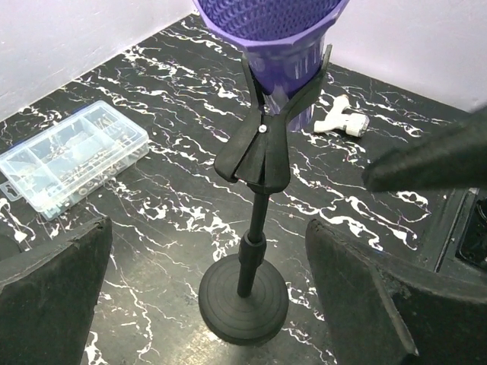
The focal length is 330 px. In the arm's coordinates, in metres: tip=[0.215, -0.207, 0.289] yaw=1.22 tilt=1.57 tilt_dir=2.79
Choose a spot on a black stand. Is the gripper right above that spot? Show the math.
Black stand: pixel (243, 300)
Going straight down, the gripper lands at: (209, 362)
Error right in the picture ≈ 0.039 m
Error up in the picture ≈ 0.061 m
Picture right, in the arm's axes = (cos(yaw), sin(yaw)) = (cos(1.22), sin(1.22)) = (0.344, 0.939)
Picture up, in the arm's axes = (-sin(yaw), cos(yaw)) = (-0.939, 0.344)
Move = error right * picture right + error up * picture up = 0.039 * (0.344, 0.939) + 0.061 * (-0.939, 0.344) = (-0.044, 0.058) m
Goal = tip + move = (0.215, -0.207) + (-0.044, 0.058) = (0.171, -0.149) m
Length of the move = sqrt((-0.044)^2 + 0.058^2) = 0.073 m
Lined up (within 0.02 m)? 0.073 >= 0.02, so no
